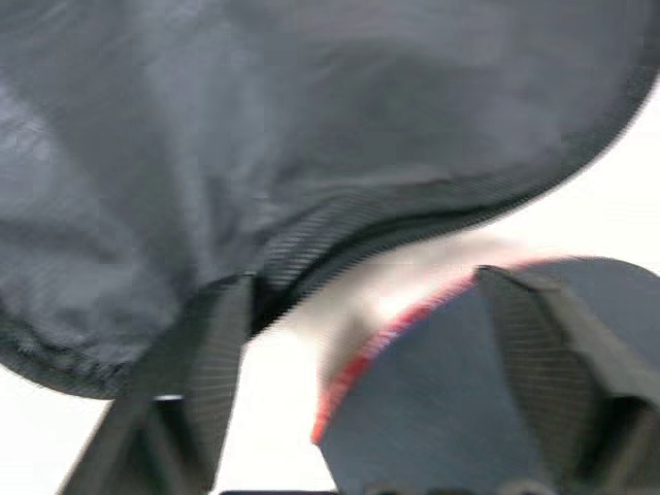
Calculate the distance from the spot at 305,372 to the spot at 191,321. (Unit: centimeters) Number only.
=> 8.6
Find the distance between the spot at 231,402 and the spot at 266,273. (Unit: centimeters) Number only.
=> 4.0
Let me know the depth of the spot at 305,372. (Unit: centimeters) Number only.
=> 15.2
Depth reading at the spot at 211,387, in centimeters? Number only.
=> 7.1
